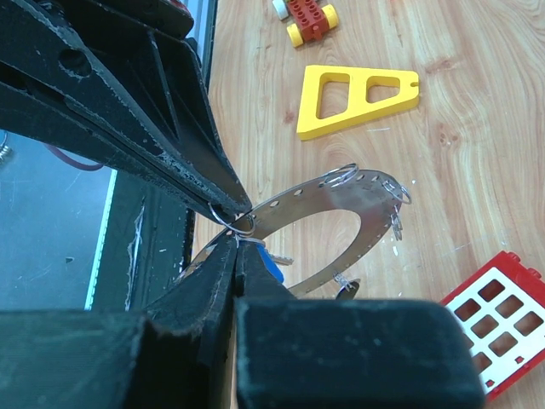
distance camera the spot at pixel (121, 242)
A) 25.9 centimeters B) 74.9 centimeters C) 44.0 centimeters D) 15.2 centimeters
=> C
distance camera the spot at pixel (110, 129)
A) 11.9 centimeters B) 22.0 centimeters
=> A
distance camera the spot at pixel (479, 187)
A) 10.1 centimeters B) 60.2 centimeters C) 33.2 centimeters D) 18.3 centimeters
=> C
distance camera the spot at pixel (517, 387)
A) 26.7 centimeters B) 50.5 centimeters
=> A
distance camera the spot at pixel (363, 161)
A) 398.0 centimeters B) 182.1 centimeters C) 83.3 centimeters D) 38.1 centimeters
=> D
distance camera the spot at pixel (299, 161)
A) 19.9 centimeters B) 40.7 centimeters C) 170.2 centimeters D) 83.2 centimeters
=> B
